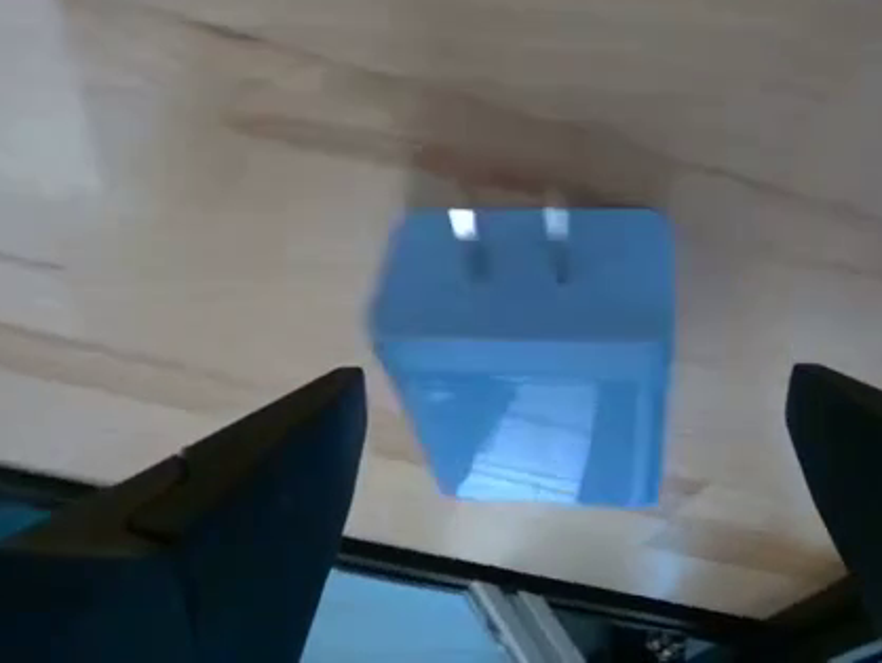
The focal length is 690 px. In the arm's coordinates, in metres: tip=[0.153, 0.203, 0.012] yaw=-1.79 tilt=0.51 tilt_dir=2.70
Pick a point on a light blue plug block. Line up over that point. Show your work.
Light blue plug block: pixel (520, 317)
Going straight down, the gripper lands at: (586, 394)
Gap right in the image ~ -0.011 m
Gap up in the image ~ 0.013 m
Image right, in the arm's axes = (cos(yaw), sin(yaw)) = (cos(-1.79), sin(-1.79)) = (-0.217, -0.976)
Image up, in the arm's axes = (-sin(yaw), cos(yaw)) = (0.976, -0.217)
Move = gap right * image right + gap up * image up = -0.011 * (-0.217, -0.976) + 0.013 * (0.976, -0.217) = (0.015, 0.008) m
New position = tip + move = (0.153, 0.203) + (0.015, 0.008) = (0.168, 0.211) m
Distance to move = sqrt(0.015**2 + 0.008**2) = 0.017 m
Lined up before the move (within 0.02 m)? 0.017 < 0.02, so yes
